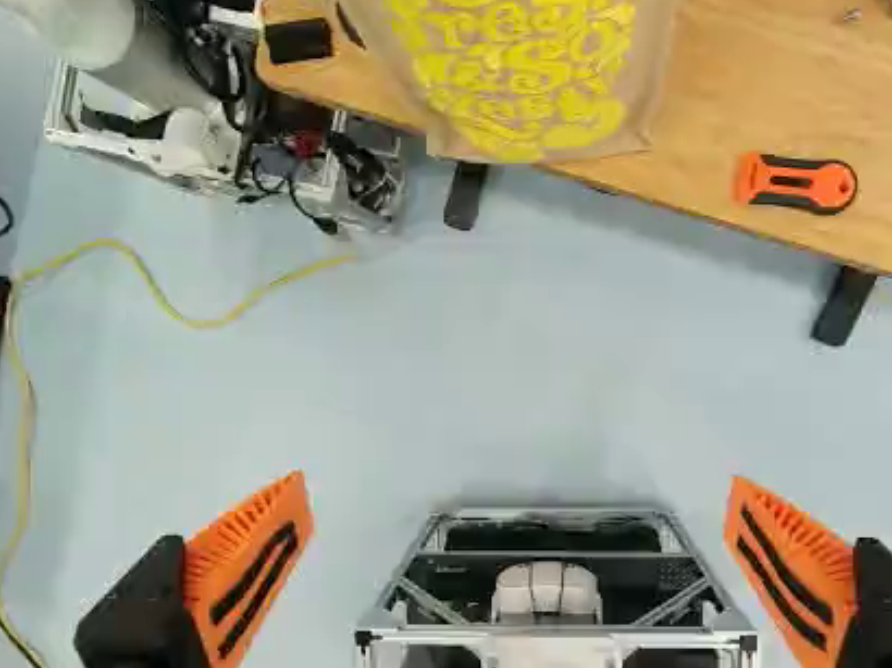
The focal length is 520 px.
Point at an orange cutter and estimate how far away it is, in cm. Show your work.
Position in the image: (816, 186)
Opposite edges: (736, 178), (855, 190)
Size in pixels = √((855 - 736)² + (190 - 178)²) = 120 px
Actual size ≈ 10.9 cm
Depth = focal length × actual size / size in pixels = 520 × 10.9 / 120 = 47.2 cm
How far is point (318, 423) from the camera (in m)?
1.306
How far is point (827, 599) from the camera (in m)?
0.122
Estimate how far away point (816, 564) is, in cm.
13.0
